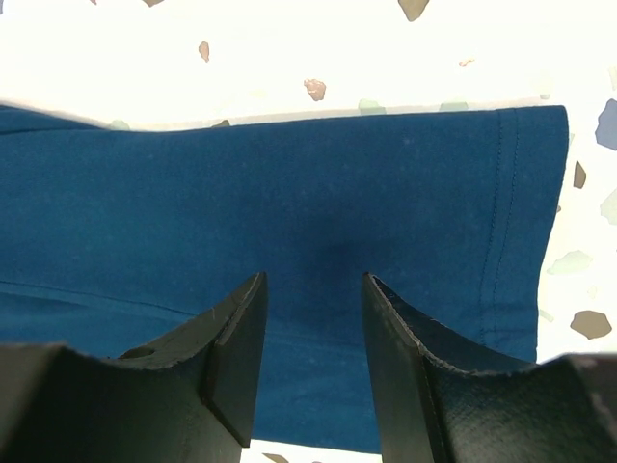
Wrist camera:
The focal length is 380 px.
Need the farther of the spot at (280, 446) and the spot at (330, 313) from the camera.
spot at (280, 446)
Calculate the distance from the spot at (339, 147) to the spot at (280, 446). Use mm. Digits only.
191
depth from camera for the spot at (359, 186)
Use mm. Digits only.
167
